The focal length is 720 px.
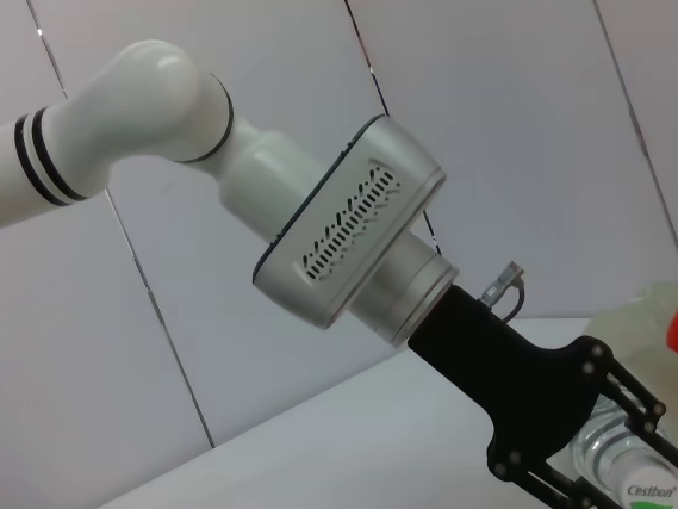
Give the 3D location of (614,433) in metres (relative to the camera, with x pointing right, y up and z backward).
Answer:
(0.155, -0.101, -0.406)

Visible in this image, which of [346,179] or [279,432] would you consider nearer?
[346,179]

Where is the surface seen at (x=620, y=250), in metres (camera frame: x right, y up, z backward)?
(0.297, 0.004, -0.759)

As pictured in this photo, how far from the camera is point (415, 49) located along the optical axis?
0.930 m

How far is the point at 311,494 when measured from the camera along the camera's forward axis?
0.620m

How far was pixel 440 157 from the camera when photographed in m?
0.969

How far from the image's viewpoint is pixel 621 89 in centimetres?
68.6

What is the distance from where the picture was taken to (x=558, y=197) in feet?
2.653

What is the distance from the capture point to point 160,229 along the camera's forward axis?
0.899m

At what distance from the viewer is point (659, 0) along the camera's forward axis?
62.0cm

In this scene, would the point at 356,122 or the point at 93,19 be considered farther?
the point at 356,122

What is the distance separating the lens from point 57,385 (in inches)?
33.27

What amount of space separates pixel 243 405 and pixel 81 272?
10.14 inches

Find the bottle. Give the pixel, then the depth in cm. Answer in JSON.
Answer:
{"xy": [635, 479], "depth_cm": 37.5}

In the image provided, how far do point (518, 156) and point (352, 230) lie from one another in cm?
53.4

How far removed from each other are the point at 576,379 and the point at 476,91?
556mm

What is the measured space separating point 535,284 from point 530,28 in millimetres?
312

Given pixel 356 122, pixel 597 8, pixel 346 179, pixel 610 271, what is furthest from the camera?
pixel 356 122
